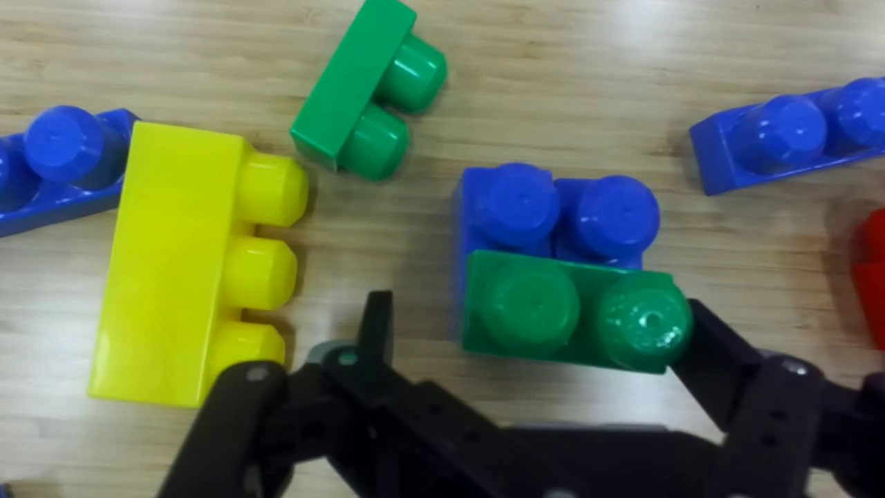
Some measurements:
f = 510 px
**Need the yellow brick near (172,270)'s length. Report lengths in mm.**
94 mm

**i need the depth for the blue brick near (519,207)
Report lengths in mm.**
152 mm

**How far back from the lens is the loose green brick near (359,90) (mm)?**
180 mm

